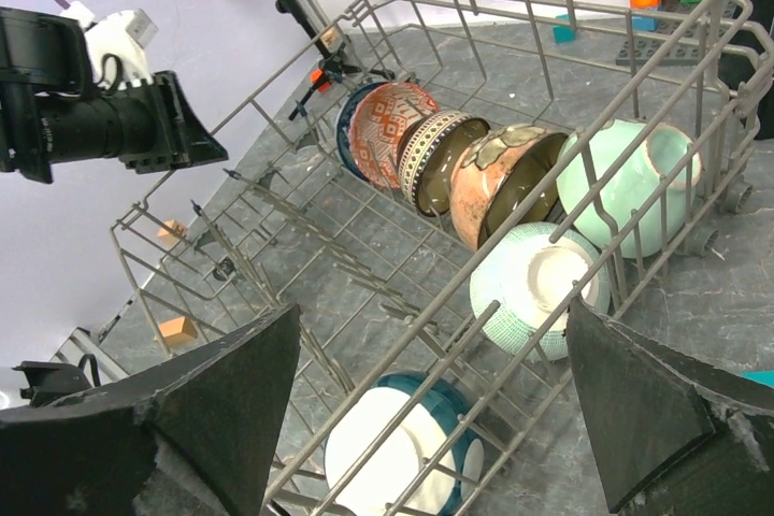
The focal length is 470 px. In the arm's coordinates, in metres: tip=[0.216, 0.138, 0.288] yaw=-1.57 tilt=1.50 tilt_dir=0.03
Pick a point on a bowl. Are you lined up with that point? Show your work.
Bowl: at (507, 160)
Where the gripper would land if it went straight down: (578, 468)
Gap right in the picture ≈ 0.004 m
Gap up in the picture ≈ 0.193 m
Picture right, in the arm's axes = (cos(yaw), sin(yaw)) = (cos(-1.57), sin(-1.57)) = (0.001, -1.000)
Picture up, in the arm's axes = (-sin(yaw), cos(yaw)) = (1.000, 0.001)
Move = gap right × picture right + gap up × picture up = 0.004 × (0.001, -1.000) + 0.193 × (1.000, 0.001) = (0.193, -0.004) m
New position = tip + move = (0.216, 0.138) + (0.193, -0.004) = (0.409, 0.134) m
Length of the move = √(0.193² + (-0.004)²) = 0.193 m
Lined up (within 0.02 m)? 0.193 ≥ 0.02, so no
